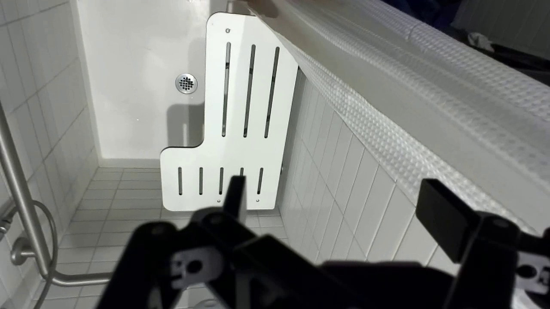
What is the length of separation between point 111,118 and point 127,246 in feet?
6.036

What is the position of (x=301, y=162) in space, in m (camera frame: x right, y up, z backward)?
(0.108, -0.033, -1.318)

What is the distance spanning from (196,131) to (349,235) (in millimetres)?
1234

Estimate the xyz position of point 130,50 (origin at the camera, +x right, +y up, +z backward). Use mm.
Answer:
(-721, 518, -1566)

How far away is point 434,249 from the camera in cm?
56.6

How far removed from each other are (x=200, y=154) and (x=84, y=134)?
0.634m

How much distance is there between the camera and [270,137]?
1.407 m

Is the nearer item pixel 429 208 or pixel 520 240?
pixel 520 240

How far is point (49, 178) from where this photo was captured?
1179mm

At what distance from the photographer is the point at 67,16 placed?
1313 millimetres

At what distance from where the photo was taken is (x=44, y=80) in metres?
1.137

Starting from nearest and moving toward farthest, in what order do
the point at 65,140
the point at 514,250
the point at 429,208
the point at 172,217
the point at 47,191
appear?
the point at 514,250, the point at 429,208, the point at 47,191, the point at 65,140, the point at 172,217

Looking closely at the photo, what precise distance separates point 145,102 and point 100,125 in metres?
0.278

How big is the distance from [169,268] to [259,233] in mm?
1465

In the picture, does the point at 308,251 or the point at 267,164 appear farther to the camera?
the point at 267,164

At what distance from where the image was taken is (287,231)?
154.3cm

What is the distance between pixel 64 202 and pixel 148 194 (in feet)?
1.251

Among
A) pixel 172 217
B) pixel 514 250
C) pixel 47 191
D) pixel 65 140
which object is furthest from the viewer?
pixel 172 217

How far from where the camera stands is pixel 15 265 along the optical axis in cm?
95.0

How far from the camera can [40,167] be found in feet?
3.646

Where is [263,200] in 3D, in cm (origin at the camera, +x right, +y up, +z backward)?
(-6.3, -22.9, -159.2)

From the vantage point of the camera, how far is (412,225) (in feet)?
2.040
